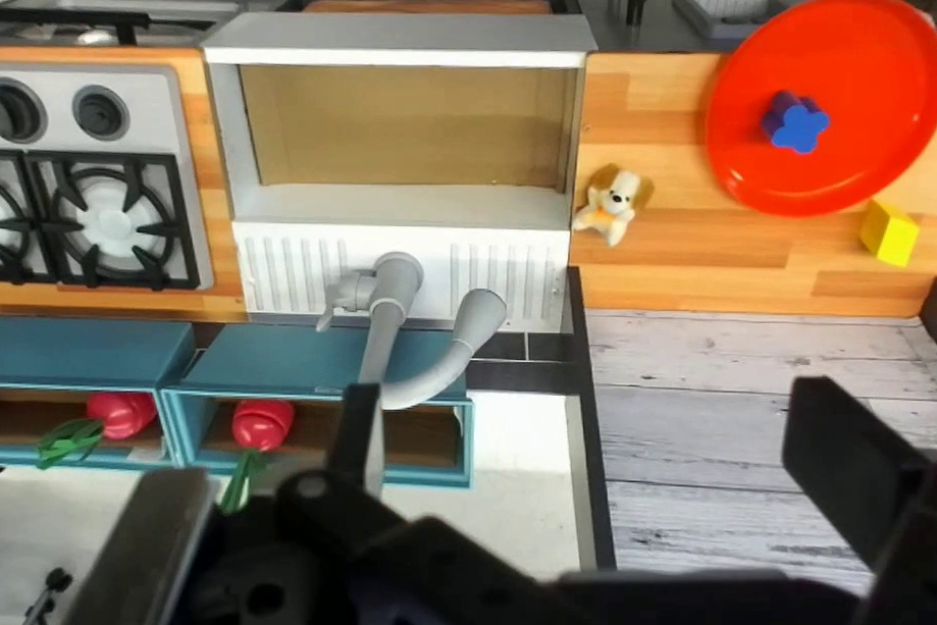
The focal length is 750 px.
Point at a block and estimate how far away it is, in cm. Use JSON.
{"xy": [794, 122], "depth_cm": 59.9}
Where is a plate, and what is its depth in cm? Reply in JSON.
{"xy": [893, 70], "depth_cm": 59.3}
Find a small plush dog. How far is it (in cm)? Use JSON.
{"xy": [611, 207], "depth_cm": 67.1}
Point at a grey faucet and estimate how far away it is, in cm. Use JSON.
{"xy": [453, 358], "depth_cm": 61.9}
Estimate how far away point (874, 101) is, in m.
0.607
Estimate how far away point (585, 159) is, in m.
0.661
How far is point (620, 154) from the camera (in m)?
0.654
